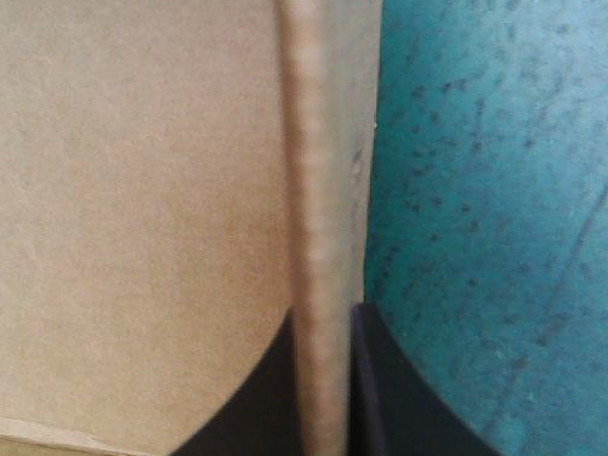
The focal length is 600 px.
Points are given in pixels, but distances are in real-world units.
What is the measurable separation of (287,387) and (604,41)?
0.143 metres

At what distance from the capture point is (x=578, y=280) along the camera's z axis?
0.590 feet

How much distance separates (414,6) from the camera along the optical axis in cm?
18.7

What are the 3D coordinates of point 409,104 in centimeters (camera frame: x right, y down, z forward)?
(3.4, -4.0, 19.1)

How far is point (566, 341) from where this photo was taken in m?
0.183

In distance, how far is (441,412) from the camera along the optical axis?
82mm

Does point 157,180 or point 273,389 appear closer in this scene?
point 273,389

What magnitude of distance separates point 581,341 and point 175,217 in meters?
0.127

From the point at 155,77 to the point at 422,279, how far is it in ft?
0.340

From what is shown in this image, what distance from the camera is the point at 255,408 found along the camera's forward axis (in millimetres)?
83

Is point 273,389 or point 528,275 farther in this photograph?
point 528,275

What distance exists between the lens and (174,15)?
157 millimetres

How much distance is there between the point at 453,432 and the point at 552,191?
4.82 inches

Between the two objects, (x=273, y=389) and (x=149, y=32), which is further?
(x=149, y=32)

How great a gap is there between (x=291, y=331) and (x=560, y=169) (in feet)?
0.370

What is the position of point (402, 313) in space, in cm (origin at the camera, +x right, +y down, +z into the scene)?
(3.3, 2.8, 20.0)

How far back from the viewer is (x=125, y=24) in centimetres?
15.9

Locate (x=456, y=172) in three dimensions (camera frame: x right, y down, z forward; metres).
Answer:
(0.049, -0.018, 0.188)

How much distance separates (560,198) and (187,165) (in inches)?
4.36

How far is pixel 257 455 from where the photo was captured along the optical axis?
72mm

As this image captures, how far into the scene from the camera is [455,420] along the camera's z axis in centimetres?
8.1
